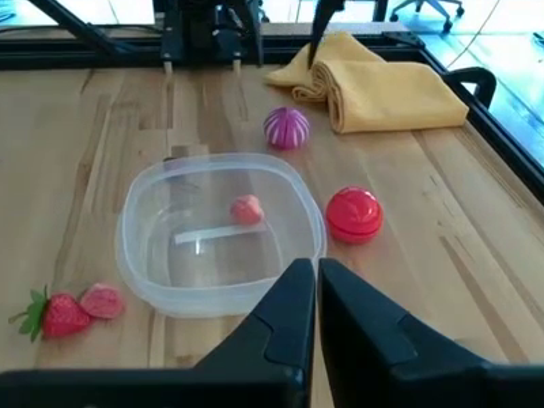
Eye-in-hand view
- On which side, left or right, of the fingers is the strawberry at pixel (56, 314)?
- I'd say left.
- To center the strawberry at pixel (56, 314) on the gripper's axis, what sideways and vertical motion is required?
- The gripper should go 17.9 centimeters left and 14.2 centimeters down.
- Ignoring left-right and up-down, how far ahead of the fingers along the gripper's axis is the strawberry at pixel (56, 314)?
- 18.6 centimeters forward.
